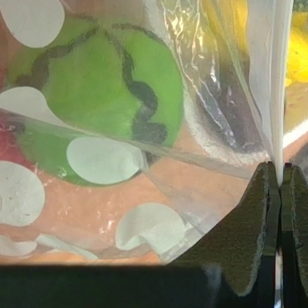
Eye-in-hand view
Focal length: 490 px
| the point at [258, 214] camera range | 10.1 cm. |
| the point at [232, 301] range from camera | 4.2 cm. |
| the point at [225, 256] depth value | 8.1 cm. |
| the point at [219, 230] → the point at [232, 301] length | 5.3 cm. |
